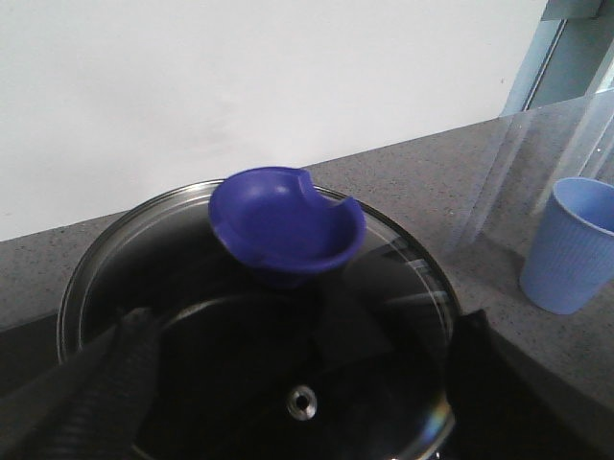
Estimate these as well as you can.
Operator: What's the camera's distance to the point at column 357, row 290?
Robot: 214 millimetres.
Operator: What's the depth of the point at column 145, row 130 in this frame?
Robot: 416 millimetres.
Operator: How far does the point at column 268, row 242 lie from the point of view of this shot?
Robot: 181 millimetres.
Operator: Estimate, in the real 3D scene, the distance from the point at column 357, row 290 to the point at column 6, row 218.
Robot: 326 millimetres.
Operator: Say which is more distant from the camera: the point at column 191, row 112 or the point at column 400, row 37.
Robot: The point at column 400, row 37.
Operator: What's the depth of the point at column 6, row 218 in this frame?
Robot: 394 millimetres.
Operator: Tell me the distance from the viewpoint to the point at column 444, row 15.
Robot: 541 millimetres.
Operator: how far is it the point at column 145, row 130 to the point at column 268, row 242
Robot: 280 millimetres.
